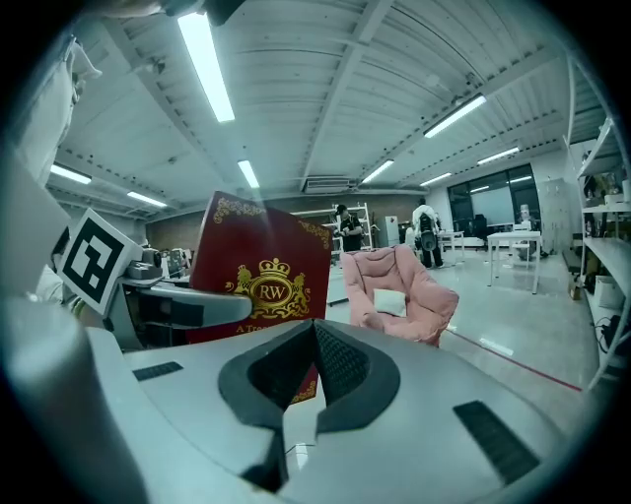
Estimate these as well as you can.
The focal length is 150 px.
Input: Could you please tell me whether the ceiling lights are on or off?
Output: They are on
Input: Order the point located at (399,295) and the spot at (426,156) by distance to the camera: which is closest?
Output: That would be the point located at (399,295).
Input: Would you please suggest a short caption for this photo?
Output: A gripper's view of a busy workshop
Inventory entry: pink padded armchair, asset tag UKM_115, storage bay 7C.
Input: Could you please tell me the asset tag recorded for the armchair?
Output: UKM_115
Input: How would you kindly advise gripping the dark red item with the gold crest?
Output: Gently by its edges, avoiding the gold print
